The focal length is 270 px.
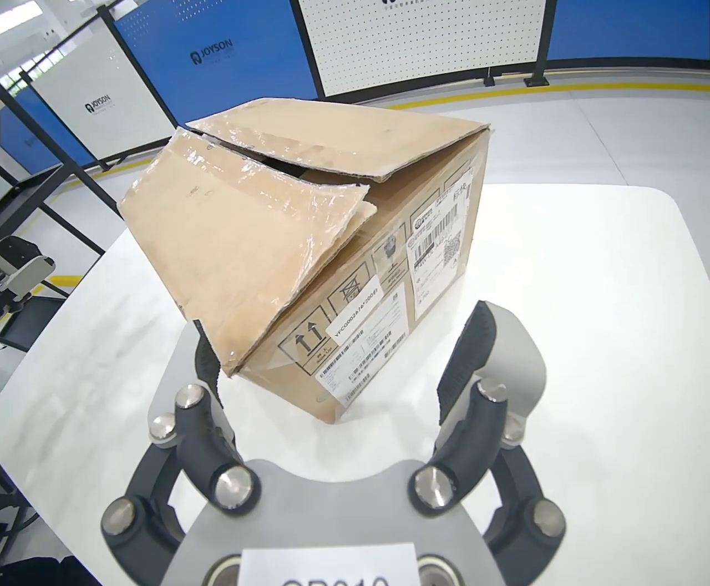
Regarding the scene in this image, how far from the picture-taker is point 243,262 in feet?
0.546

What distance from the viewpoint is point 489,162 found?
52.04 inches

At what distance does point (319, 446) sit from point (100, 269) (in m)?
0.614

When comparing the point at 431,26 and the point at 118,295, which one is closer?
the point at 118,295

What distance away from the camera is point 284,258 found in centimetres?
15.3

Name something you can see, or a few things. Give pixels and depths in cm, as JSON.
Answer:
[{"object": "box", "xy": [288, 222], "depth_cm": 16.4}]

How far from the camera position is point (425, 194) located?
0.173m

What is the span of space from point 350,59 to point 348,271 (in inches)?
92.07

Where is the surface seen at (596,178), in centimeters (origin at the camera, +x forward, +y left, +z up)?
(109.5, -111.1, 51.9)

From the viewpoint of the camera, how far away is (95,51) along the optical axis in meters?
1.878

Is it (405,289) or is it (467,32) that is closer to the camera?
(405,289)

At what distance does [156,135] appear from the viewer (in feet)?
8.250

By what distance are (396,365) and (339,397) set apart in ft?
0.246

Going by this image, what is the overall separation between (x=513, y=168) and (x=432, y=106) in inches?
34.66

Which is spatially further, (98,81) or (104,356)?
(98,81)

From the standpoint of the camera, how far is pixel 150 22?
5.658 feet

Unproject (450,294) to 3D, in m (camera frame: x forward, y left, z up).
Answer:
(0.313, -0.123, -0.001)

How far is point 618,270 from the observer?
27.1 centimetres
